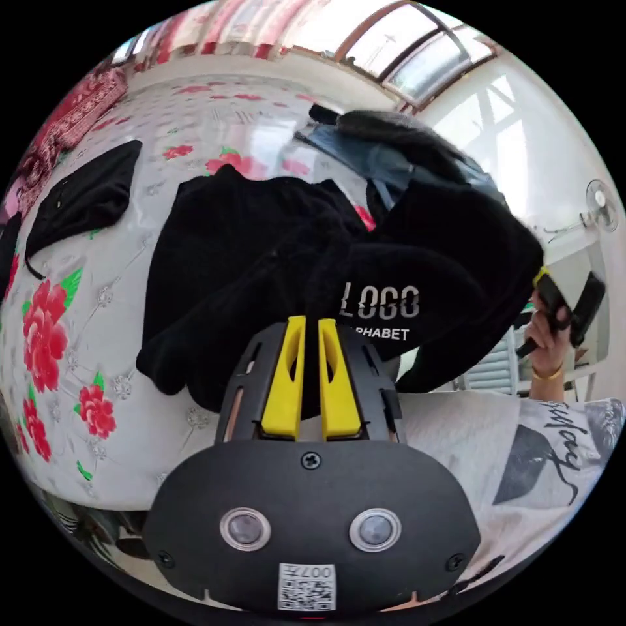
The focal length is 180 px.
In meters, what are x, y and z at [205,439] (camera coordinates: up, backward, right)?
(-0.161, -0.181, -0.147)

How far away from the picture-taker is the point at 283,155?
436 millimetres

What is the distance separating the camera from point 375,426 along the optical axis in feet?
0.199

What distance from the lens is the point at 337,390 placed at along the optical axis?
75 mm

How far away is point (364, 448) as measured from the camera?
0.158 feet

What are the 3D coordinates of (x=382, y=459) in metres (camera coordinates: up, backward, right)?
(-0.044, -0.045, 0.021)

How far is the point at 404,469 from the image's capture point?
4.1 centimetres

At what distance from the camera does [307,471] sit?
0.042 m

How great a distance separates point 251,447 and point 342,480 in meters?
0.030

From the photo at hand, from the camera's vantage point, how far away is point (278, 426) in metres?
0.060

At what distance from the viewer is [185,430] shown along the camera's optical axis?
6.99 inches

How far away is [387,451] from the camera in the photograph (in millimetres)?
47

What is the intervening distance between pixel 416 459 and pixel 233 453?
59 millimetres

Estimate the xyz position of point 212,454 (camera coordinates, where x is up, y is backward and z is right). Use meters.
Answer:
(-0.044, -0.043, -0.033)
